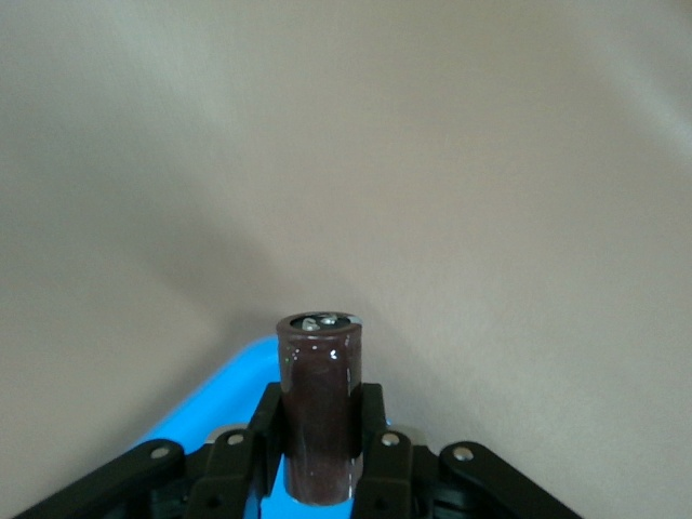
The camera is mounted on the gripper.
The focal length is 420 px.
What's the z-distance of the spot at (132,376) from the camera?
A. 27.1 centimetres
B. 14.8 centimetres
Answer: A
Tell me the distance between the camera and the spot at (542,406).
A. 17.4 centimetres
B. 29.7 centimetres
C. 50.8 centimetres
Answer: B
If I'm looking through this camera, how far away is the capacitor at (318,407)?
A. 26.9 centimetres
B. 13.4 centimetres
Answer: B
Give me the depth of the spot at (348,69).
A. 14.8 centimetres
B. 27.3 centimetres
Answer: B
